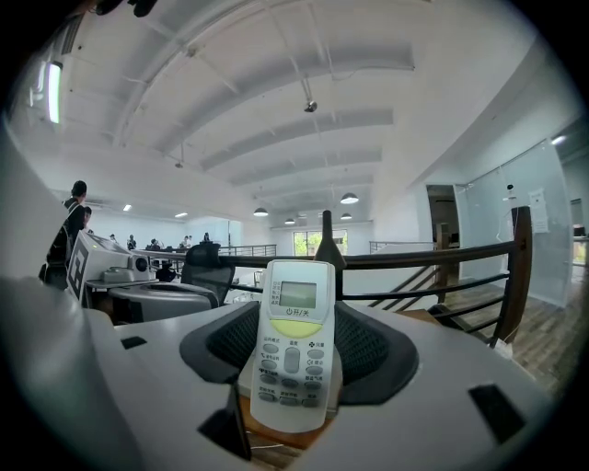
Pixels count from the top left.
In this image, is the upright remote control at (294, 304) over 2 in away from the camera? Yes.
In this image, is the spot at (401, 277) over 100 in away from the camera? No.
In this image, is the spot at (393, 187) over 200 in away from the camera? No.
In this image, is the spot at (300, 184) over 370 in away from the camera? No.
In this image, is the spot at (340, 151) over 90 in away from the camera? Yes.
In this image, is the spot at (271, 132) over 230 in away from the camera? No.
